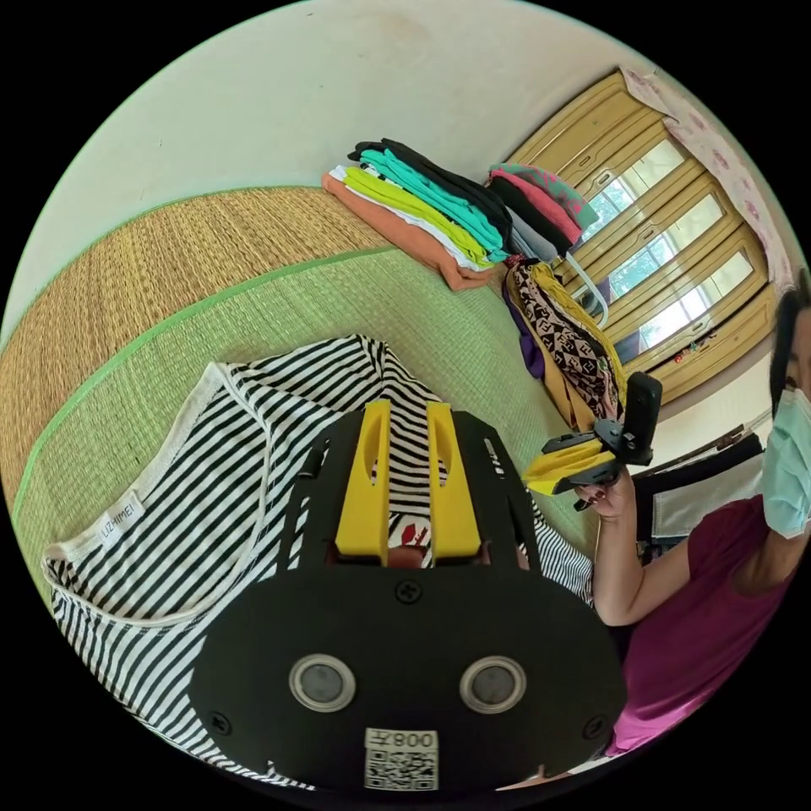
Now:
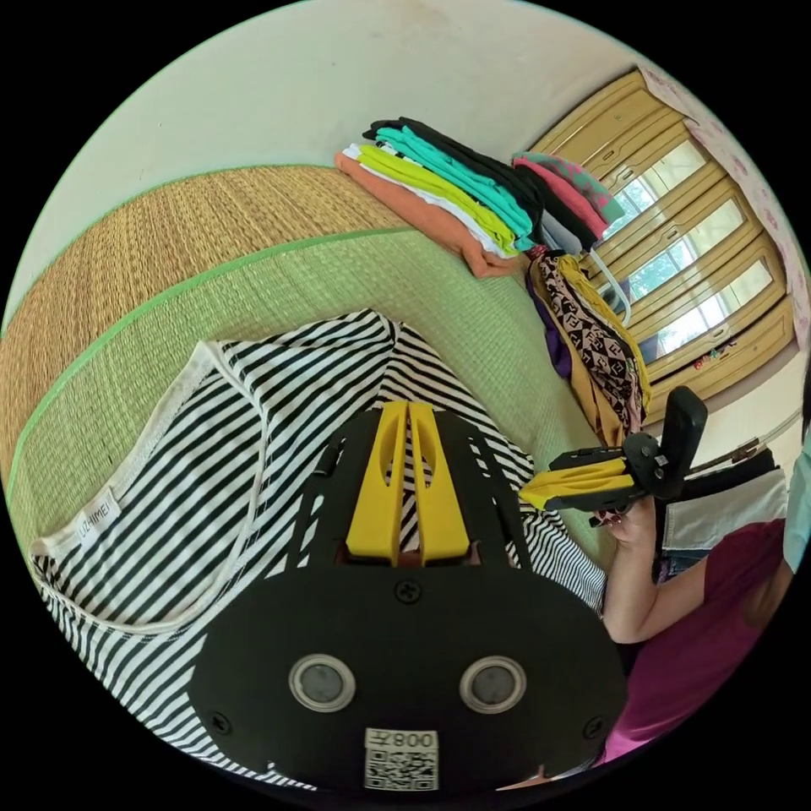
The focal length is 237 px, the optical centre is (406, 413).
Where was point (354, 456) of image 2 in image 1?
moved
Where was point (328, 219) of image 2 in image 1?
[318, 242]
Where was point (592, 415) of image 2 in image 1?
[567, 411]
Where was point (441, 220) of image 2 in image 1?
[420, 239]
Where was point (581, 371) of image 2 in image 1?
[554, 371]
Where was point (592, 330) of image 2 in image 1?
[563, 333]
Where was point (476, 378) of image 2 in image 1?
[451, 382]
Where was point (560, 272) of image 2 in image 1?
[533, 280]
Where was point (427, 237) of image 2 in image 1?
[407, 256]
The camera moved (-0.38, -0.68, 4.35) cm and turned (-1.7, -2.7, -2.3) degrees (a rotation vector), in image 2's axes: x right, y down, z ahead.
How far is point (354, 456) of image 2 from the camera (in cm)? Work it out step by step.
Same point in image 1: it moved, so can't triangulate
Estimated depth: about 8.9 cm
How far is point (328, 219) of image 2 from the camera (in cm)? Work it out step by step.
Same point in image 1: (318, 242)
Lens distortion: too large to triangulate
Estimated depth: about 26.9 cm
